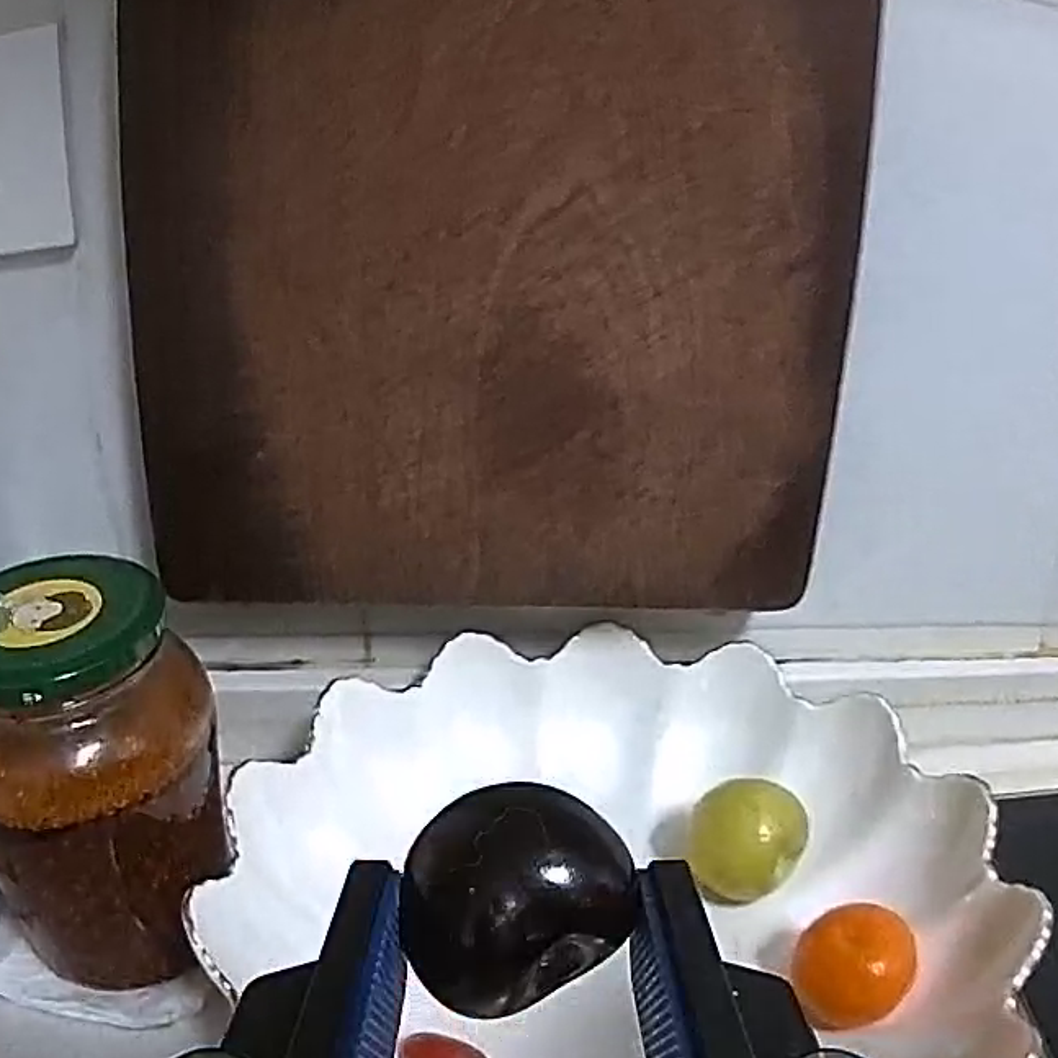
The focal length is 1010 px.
Operator: Width across the green fruit at (751, 831), please. Give it in centimeters. A rough figure will do.
Robot: ~5 cm.
Operator: Measure the sauce jar at (69, 720) to the white scalloped bowl at (596, 720), straight line. Give it in centimeters. A rough figure will do.
Robot: ~23 cm.
Operator: Find the distance between the sauce jar at (69, 720) and the camera. Give it in centimeters. A rough figure will do.
Robot: ~29 cm.
